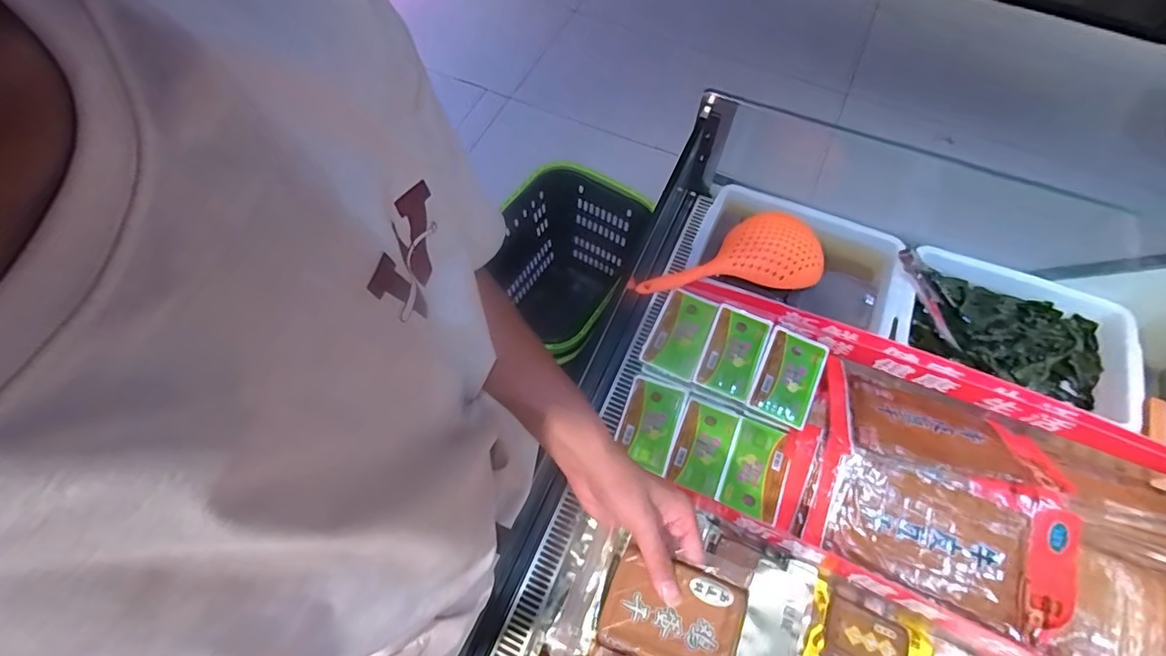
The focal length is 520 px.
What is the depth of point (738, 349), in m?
0.801
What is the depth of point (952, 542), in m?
0.674
